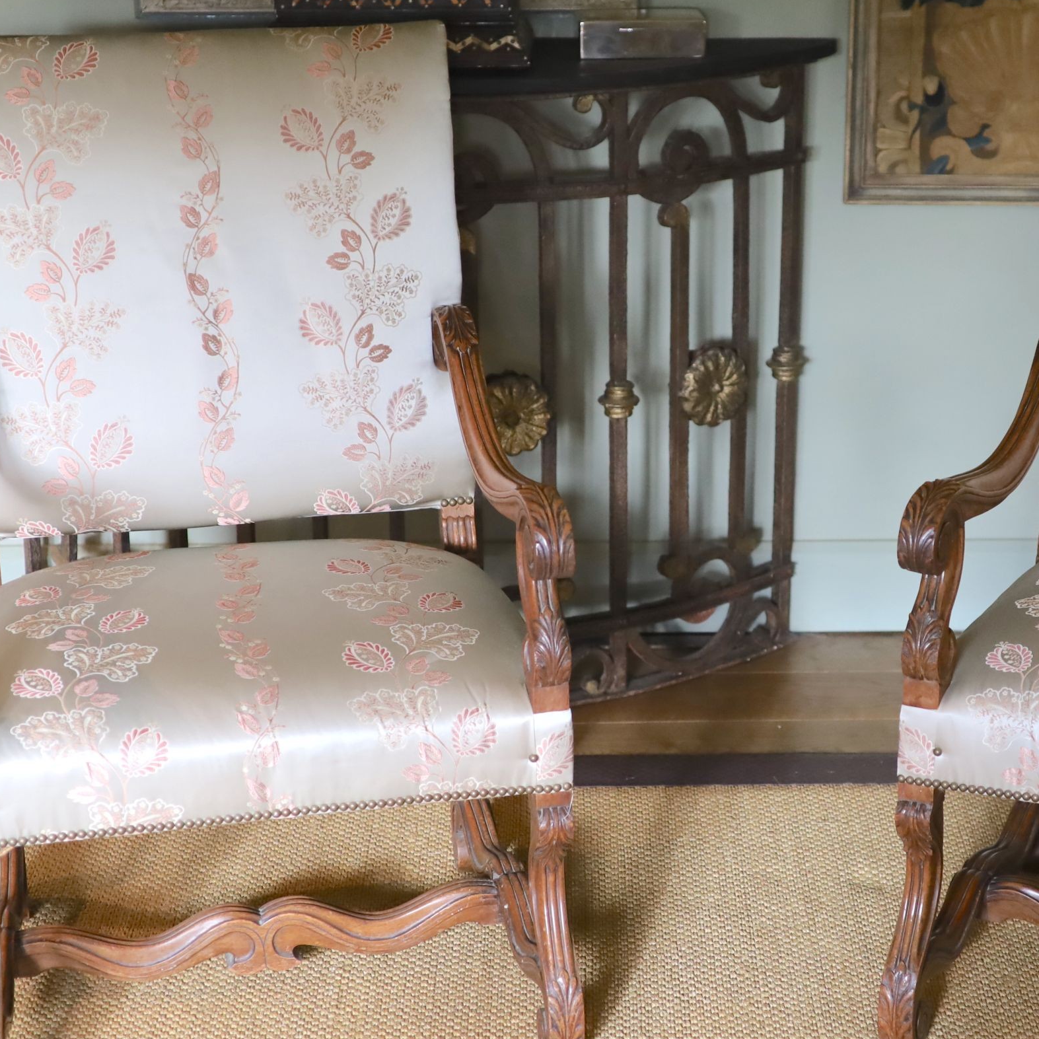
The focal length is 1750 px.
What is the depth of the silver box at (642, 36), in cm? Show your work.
Edge pixels: (578, 34), (707, 32)
True size ≈ 18.1 cm
Size in pixels = sqrt((707 - 578)^2 + (34 - 32)^2) = 129 px
Distance = focal length * true size / size in pixels = 1750 * 18.1 / 129 = 245.5 cm
